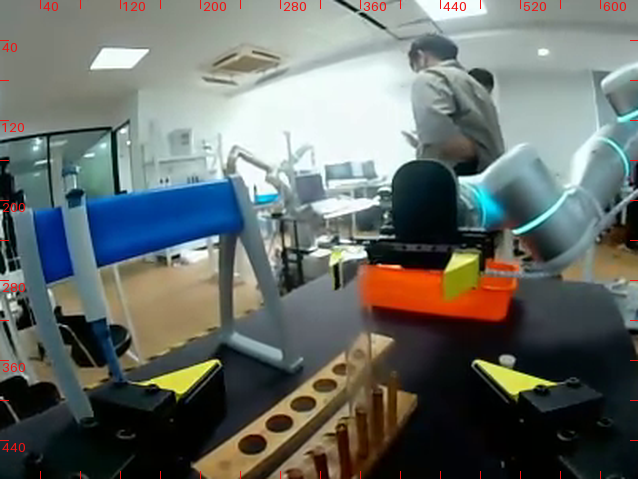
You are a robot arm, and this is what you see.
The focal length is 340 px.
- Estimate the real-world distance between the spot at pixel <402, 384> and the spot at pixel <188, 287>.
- 3.33 meters.
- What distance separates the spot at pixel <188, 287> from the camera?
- 3.35 meters.
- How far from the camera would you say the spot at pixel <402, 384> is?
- 0.39 meters.
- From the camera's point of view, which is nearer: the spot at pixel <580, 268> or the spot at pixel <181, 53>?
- The spot at pixel <580, 268>.
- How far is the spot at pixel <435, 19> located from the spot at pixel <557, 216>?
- 3.52 meters.
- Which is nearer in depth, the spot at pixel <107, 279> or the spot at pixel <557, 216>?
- The spot at pixel <557, 216>.
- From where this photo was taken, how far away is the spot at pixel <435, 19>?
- 2.87 meters.
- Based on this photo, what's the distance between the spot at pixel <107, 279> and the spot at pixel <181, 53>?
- 2.98 meters.
